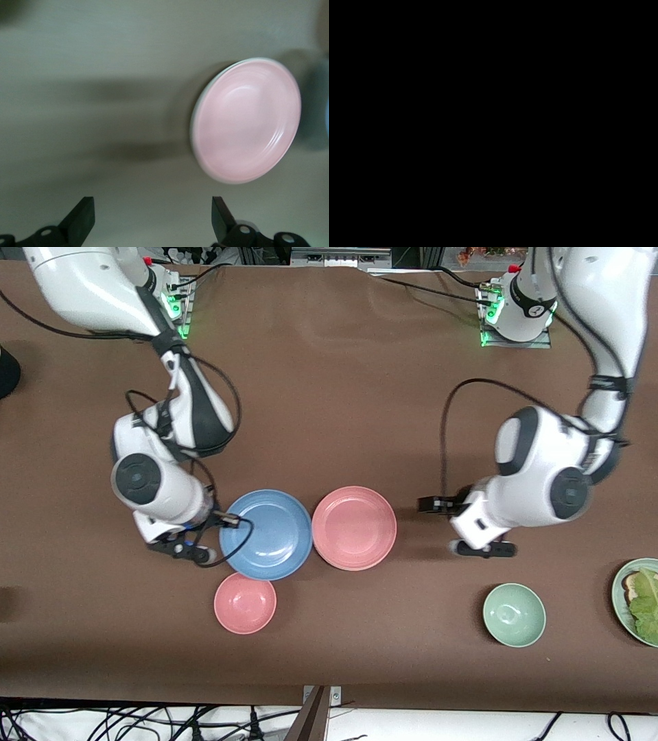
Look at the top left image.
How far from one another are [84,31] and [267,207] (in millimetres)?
475

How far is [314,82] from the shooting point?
1.164 ft

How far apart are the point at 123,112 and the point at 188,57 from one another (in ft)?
0.392

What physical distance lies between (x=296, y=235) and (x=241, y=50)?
268 millimetres

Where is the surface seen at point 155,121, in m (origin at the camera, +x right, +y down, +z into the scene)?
(-0.016, -0.007, 0.298)

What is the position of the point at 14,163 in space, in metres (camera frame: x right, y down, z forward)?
(-0.203, 0.050, 0.263)

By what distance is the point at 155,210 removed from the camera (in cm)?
35.2

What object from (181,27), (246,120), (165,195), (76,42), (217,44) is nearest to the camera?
(76,42)

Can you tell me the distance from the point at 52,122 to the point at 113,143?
0.278ft

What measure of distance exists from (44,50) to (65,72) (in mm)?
33

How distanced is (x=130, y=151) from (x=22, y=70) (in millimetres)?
171

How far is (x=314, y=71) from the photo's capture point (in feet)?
1.140

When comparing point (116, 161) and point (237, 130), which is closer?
point (116, 161)

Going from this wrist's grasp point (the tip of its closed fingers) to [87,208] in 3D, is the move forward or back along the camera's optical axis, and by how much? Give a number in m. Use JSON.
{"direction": "back", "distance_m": 0.027}

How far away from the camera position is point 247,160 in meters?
0.350

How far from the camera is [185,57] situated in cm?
28.0

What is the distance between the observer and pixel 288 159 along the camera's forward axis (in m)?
0.399

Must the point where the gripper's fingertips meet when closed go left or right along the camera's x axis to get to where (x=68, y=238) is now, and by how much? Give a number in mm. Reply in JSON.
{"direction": "left", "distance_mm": 45}

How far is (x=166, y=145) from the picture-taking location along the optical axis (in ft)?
1.038

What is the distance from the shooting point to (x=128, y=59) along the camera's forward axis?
0.261m

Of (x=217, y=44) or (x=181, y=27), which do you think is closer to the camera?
(x=181, y=27)

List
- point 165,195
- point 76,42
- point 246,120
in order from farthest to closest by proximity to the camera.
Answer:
point 165,195 > point 246,120 > point 76,42

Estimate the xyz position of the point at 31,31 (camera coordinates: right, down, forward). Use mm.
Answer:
(-152, -107, 223)

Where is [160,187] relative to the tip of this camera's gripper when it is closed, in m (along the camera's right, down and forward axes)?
(0.001, 0.043, 0.175)

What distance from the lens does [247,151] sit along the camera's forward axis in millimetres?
346

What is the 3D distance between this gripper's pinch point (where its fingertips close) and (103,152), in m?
0.153

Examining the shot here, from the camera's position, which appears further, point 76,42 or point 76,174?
point 76,174
